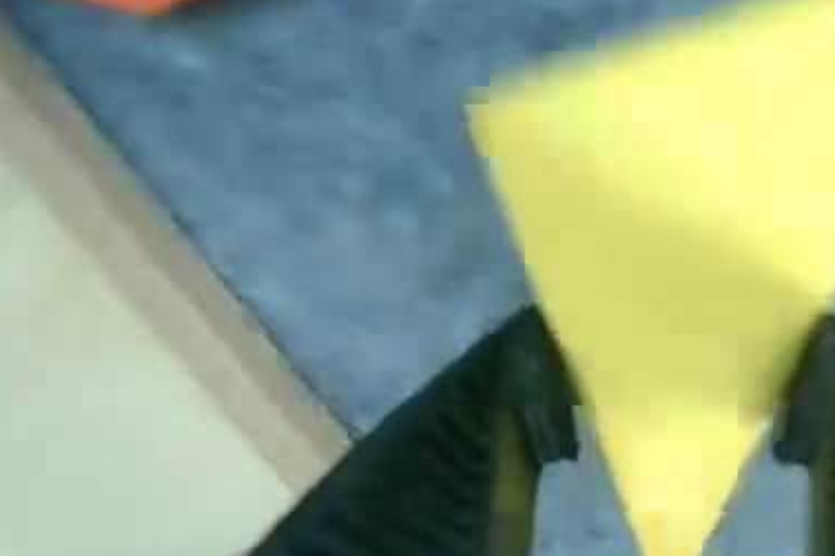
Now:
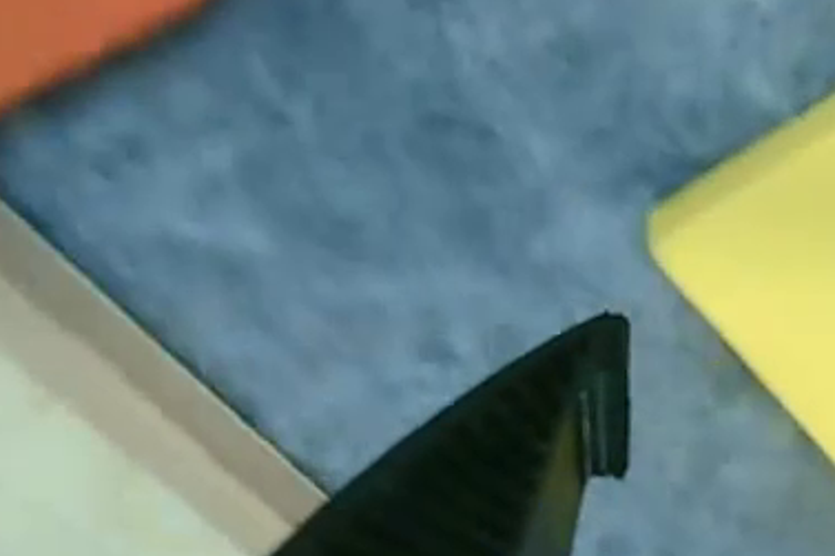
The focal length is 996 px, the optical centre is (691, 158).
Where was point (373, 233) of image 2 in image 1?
[308, 61]
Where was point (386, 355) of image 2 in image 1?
[315, 181]
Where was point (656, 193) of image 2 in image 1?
[546, 40]
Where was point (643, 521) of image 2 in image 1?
hidden
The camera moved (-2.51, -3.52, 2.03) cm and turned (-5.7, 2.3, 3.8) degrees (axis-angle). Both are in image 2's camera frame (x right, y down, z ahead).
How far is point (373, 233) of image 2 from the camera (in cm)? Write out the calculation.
Match in image 1: (308, 61)
Lens distortion: small
Without the rotation = (308, 61) rotated by (5.7, -2.3, -3.8) degrees = (247, -15)
Disparity in y = -15 − 233 = -248 px
Pixels from centre = -15 − 158 = -173 px
Depth = (focal length × move down − pixels from centre × move ahead) / disparity = (996 × (-3.52) − (-173) × 2.03) / (-248) = (-3505.92 − (-351.19)) / (-248) = -3154.73 / (-248) = 12.7 cm
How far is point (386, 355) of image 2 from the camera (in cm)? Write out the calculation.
Match in image 1: (315, 181)
Lens distortion: small
Without the rotation = (315, 181) rotated by (5.7, -2.3, -3.8) degrees = (267, 108)
Disparity in y = 108 − 355 = -247 px
Pixels from centre = 108 − 158 = -50 px
Depth = (focal length × move down − pixels from centre × move ahead) / disparity = (996 × (-3.52) − (-50) × 2.03) / (-247) = (-3505.92 − (-101.5)) / (-247) = -3404.42 / (-247) = 13.8 cm
